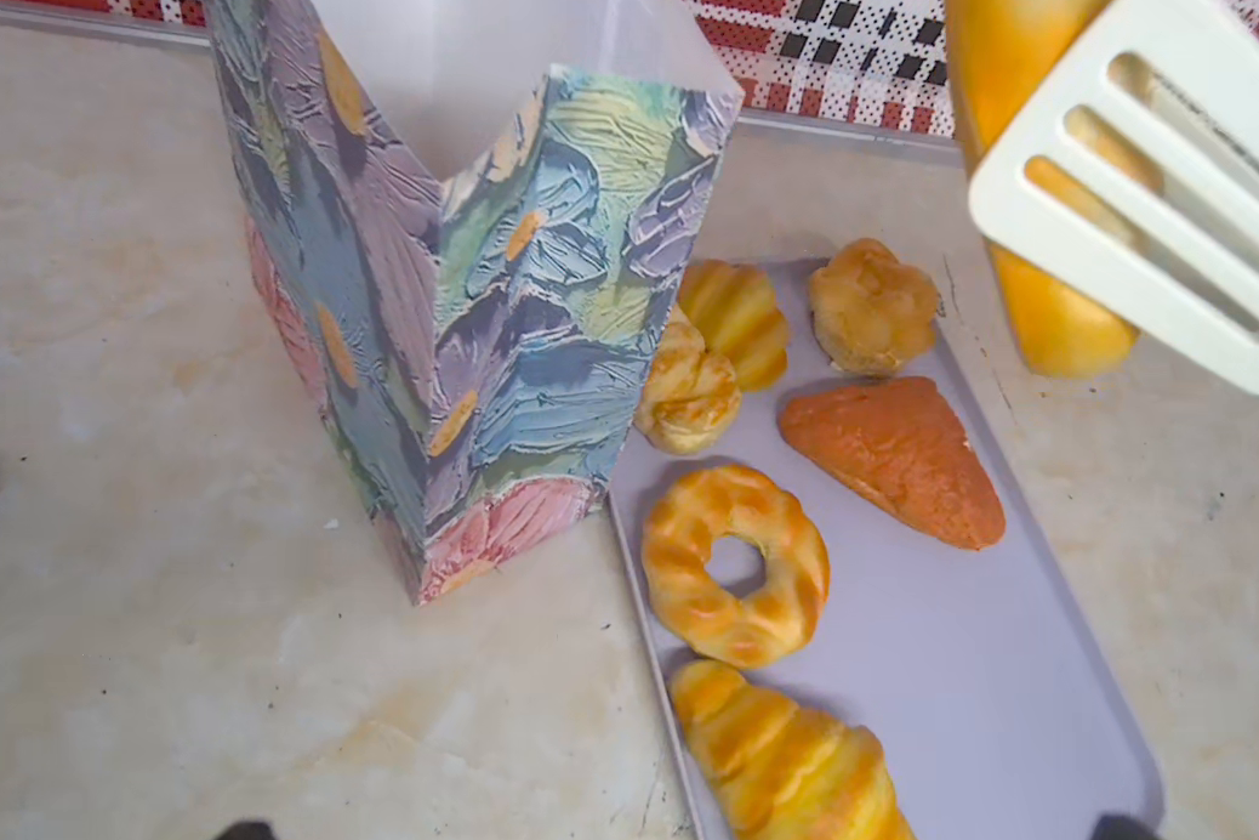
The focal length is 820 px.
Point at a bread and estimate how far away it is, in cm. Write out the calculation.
Location: (798, 772)
Edges: (736, 837), (884, 760)
Size in the image = √((884 − 736)² + (837 − 760)²) = 167 px
True size ≈ 7.4 cm
Depth = focal length × true size ÷ size in the image = 820 × 7.4 ÷ 167 = 36.3 cm
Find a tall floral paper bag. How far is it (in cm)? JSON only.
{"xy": [466, 293], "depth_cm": 23.6}
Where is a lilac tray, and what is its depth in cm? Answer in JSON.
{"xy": [951, 657], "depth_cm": 46.6}
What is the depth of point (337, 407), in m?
0.40
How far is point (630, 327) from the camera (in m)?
0.31
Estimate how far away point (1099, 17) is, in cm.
14.5
